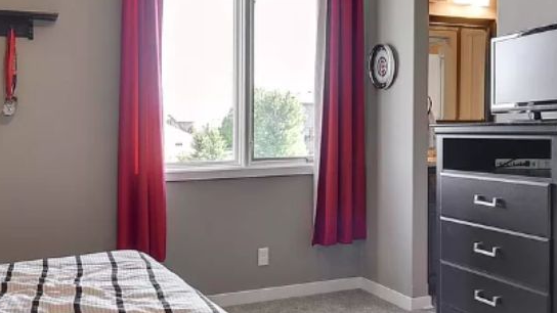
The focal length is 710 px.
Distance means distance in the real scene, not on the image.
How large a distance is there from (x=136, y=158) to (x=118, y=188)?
0.69 feet

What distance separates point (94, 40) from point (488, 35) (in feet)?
9.17

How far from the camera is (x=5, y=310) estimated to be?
1.96m

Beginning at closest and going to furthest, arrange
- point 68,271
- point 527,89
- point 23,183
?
point 68,271
point 527,89
point 23,183

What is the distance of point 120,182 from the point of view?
4.09 meters

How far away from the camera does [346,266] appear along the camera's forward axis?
483cm

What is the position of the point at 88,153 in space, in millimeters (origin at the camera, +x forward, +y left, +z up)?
(4127, 1074, 9)

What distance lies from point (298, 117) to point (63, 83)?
4.88 feet

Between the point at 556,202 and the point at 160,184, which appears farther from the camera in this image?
the point at 160,184

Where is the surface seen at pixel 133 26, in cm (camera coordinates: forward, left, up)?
(411, 81, 72)

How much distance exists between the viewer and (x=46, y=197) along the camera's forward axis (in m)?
4.04

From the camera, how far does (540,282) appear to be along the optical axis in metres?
2.58

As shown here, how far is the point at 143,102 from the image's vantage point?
413cm

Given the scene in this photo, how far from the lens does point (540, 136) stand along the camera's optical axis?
2.59 metres

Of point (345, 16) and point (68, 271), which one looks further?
point (345, 16)

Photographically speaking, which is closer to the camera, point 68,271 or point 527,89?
point 68,271

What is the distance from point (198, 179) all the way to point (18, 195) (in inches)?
40.1

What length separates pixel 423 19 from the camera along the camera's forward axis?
4.29 m

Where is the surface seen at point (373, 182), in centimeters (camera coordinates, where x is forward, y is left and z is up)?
(472, -63, -18)

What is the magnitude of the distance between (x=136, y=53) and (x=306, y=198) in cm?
143

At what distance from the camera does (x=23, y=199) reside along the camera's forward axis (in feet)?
13.1

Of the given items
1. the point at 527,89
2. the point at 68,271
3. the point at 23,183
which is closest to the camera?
the point at 68,271

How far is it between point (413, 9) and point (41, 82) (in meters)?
2.16
